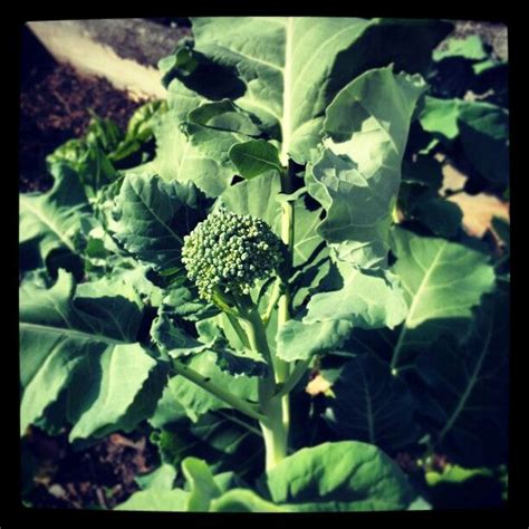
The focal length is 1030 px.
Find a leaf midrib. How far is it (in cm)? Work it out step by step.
Position in the image: (415, 303)
Edge pixels: (392, 367), (443, 241)
Size in the image = √((443 − 392)² + (367 − 241)²) = 136 px
True size ≈ 13.1 cm
Distance = focal length × true size / size in the image = 1030 × 13.1 / 136 = 99.2 cm
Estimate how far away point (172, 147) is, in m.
0.946
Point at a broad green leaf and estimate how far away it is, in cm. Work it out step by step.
Position in the image: (300, 64)
Edge pixels: (173, 82), (445, 32)
Size in the image = √((445 − 173)² + (82 − 32)²) = 277 px
True size ≈ 23.9 cm
Distance = focal length × true size / size in the image = 1030 × 23.9 / 277 = 88.9 cm
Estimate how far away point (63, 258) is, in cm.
106.1
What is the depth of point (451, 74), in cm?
118.8
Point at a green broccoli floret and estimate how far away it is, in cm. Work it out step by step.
Position in the image: (230, 253)
Edge pixels: (184, 265), (281, 241)
Size in the image = √((281 − 184)² + (265 − 241)²) = 100 px
True size ≈ 7.3 cm
Distance = focal length × true size / size in the image = 1030 × 7.3 / 100 = 75.2 cm
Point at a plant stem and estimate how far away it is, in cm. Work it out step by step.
Position in the image: (287, 291)
Edge pixels: (287, 427), (289, 164)
Size in the image = √((289 − 287)² + (427 − 164)²) = 263 px
True size ≈ 21.2 cm
Distance = focal length × true size / size in the image = 1030 × 21.2 / 263 = 83.0 cm
